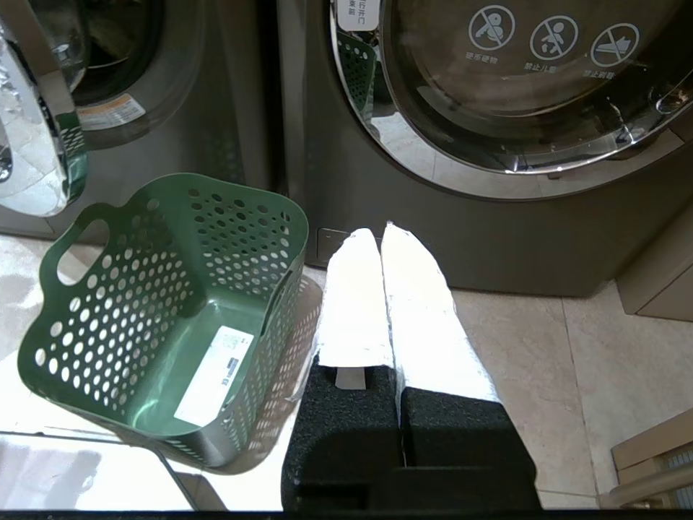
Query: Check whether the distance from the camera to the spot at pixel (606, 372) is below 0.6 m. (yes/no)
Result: no
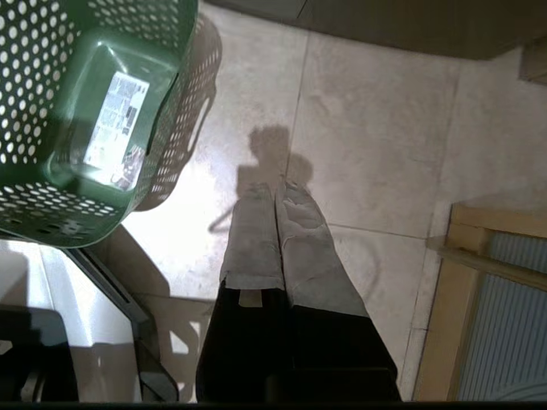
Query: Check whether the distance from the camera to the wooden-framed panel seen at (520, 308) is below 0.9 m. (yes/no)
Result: yes
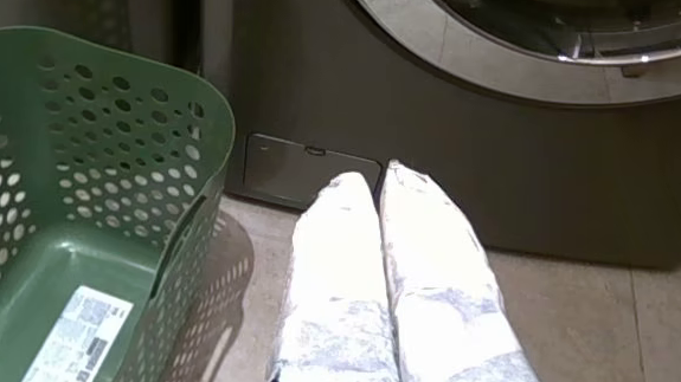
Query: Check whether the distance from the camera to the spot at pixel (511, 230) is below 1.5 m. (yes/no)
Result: yes
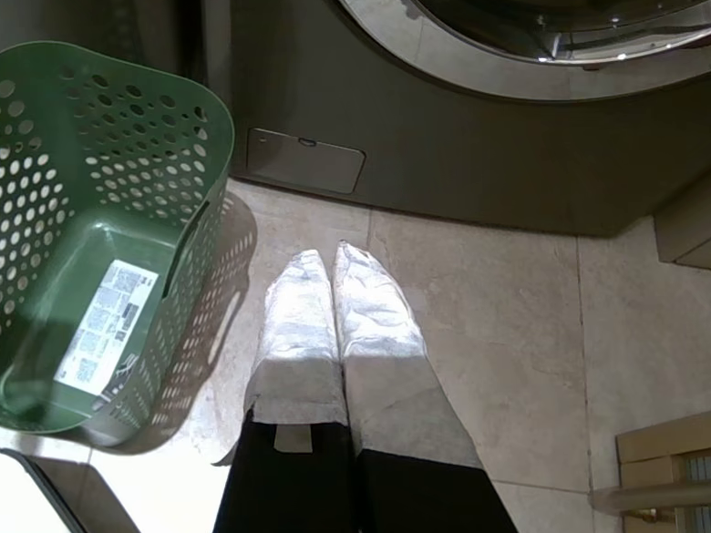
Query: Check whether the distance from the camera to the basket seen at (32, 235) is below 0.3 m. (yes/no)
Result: no
